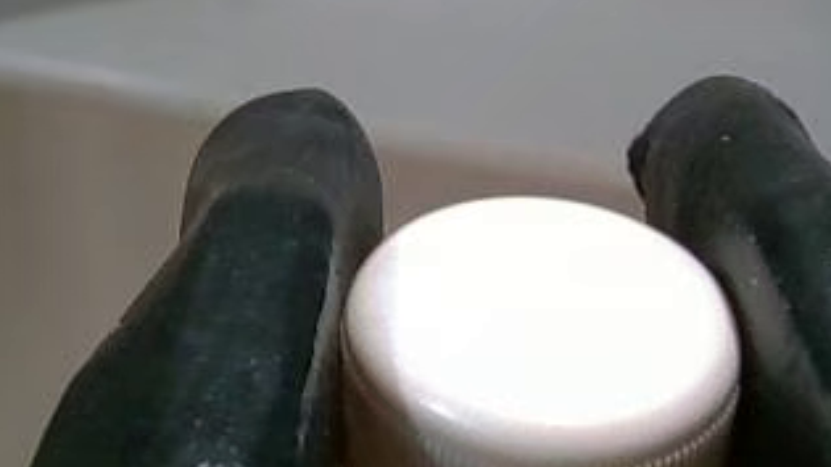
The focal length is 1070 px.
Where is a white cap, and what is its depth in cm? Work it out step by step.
Pixel: (542, 349)
Edges: (346, 415), (729, 415)
Apparent span = 729 - 346 = 383 px
True span ≈ 2.4 cm
Distance from the camera = focal length * true span / apparent span = 1070 * 2.4 / 383 = 6.7 cm
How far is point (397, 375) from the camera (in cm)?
6.7
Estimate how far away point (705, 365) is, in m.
0.067
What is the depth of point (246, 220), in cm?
7.3
